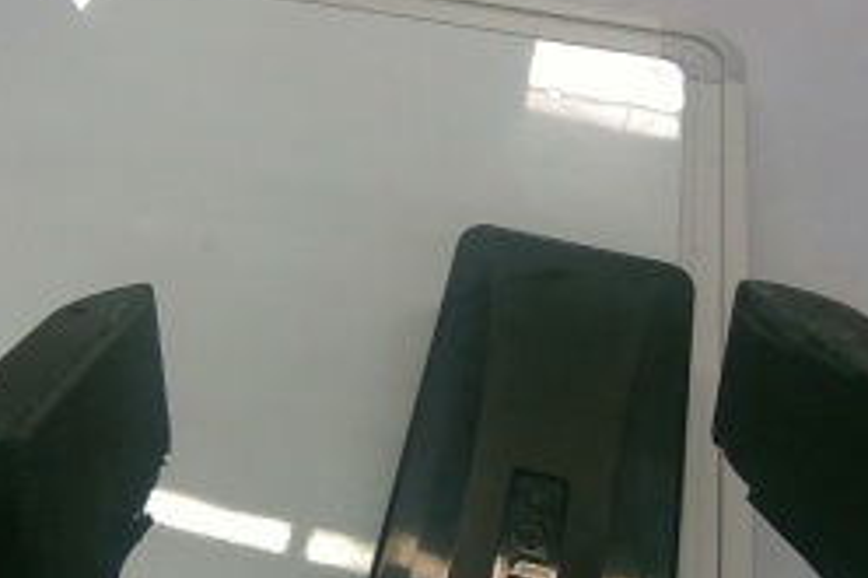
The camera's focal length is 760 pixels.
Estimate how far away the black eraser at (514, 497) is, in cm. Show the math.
Real size ≈ 5.0 cm
Edges: (396, 489), (682, 510)
Size in pixels = √((682 - 396)² + (510 - 489)²) = 287 px
Distance from the camera = focal length · real size / size in pixels = 760 · 5.0 / 287 = 13.2 cm
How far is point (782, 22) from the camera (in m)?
0.259
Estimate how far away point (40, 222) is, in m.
0.201
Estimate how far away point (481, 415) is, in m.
0.141
